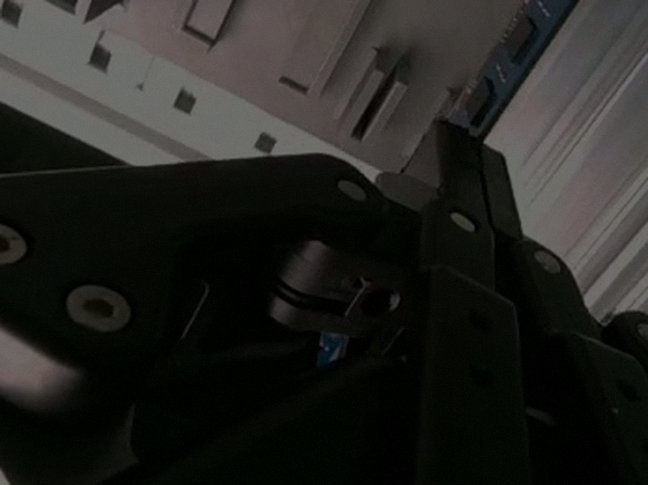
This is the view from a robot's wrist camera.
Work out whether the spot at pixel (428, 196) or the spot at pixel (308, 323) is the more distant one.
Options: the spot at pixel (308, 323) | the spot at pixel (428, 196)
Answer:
the spot at pixel (428, 196)
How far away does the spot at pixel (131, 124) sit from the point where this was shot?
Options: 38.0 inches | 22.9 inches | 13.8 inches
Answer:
13.8 inches
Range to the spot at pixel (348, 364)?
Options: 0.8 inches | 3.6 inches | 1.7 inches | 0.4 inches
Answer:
3.6 inches
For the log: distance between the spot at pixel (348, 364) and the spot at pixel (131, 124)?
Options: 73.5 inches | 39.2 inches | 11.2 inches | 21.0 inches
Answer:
11.2 inches
